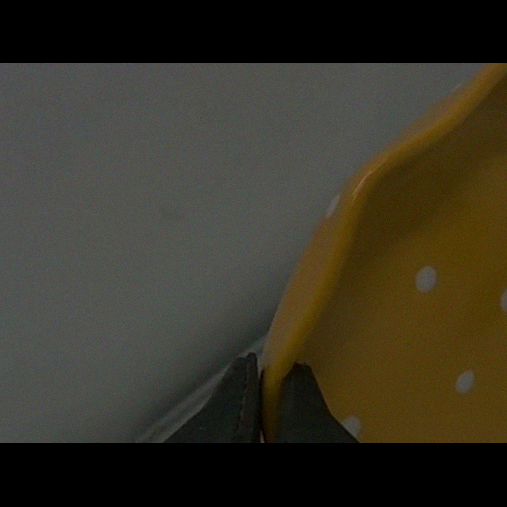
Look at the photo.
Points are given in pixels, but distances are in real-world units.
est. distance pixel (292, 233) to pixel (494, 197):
19 inches
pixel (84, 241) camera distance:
23 inches
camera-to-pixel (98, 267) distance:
24 inches
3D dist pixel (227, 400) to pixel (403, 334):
3 inches
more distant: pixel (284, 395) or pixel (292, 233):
Pixel (292, 233)
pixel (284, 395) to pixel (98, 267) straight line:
20 inches
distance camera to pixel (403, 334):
7 inches
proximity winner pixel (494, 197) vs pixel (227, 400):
Pixel (227, 400)
